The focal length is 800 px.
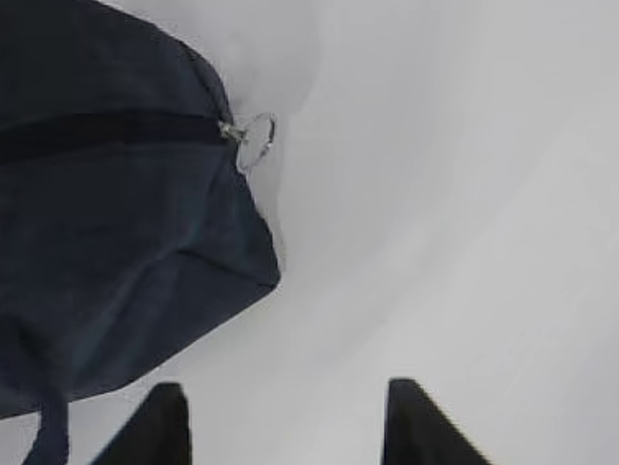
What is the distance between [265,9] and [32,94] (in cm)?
21.3

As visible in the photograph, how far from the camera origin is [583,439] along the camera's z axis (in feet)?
1.21

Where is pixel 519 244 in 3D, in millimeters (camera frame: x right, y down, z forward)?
(101, 6, 390)

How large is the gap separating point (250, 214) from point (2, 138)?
162 millimetres

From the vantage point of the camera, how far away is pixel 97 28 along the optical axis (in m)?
0.28

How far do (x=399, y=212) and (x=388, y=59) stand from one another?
0.08m

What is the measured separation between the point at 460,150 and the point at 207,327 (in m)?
0.15

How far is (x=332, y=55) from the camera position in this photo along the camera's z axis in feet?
1.42

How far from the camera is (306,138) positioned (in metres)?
0.43

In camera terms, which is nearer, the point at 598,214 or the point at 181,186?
the point at 181,186

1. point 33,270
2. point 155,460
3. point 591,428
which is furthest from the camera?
point 591,428

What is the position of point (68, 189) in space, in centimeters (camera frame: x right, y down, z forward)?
(-7.8, -1.4, 25.8)

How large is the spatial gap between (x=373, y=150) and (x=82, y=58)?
0.18 m

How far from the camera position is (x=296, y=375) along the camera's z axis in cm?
40.4

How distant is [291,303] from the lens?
41.2 centimetres

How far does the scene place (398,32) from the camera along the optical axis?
16.70 inches

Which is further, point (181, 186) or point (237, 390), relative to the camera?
point (237, 390)

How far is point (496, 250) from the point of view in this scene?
1.287ft

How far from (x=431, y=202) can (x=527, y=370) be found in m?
0.09

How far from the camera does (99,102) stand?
27.0 centimetres

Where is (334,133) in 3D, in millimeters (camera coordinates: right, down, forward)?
(13, -51, 423)

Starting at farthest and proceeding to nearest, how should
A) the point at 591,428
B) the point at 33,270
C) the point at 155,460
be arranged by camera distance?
the point at 591,428
the point at 33,270
the point at 155,460

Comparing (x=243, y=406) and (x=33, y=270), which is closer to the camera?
(x=33, y=270)
